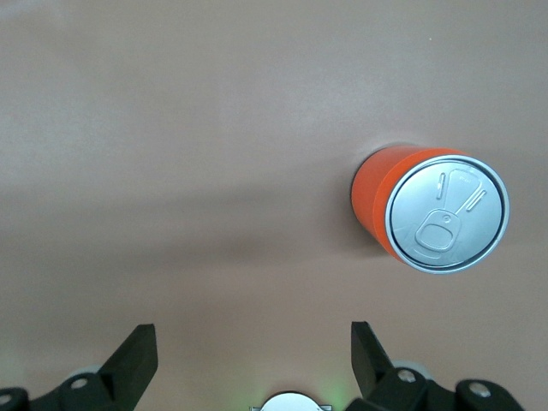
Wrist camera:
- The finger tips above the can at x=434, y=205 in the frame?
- No
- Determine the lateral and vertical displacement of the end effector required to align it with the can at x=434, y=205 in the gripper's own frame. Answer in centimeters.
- 23cm right, then 3cm up
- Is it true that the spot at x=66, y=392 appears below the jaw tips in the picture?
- Yes
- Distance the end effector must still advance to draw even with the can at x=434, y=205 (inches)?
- About 11in
